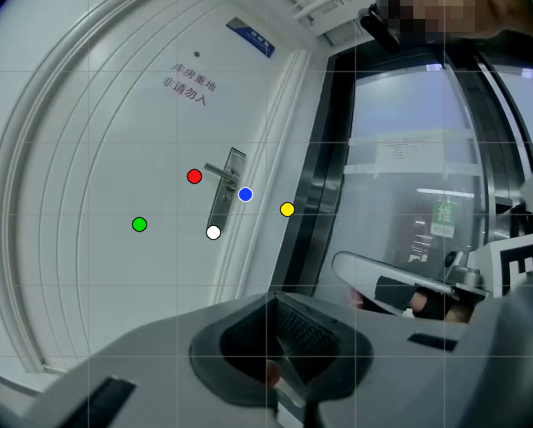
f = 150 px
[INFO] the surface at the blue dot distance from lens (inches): 22.9
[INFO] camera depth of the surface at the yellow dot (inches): 28.7
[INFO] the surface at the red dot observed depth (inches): 19.2
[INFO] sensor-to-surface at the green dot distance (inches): 15.4
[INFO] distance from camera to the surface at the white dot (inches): 21.5
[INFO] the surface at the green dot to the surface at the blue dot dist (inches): 14.9
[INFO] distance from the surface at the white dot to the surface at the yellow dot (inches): 14.5
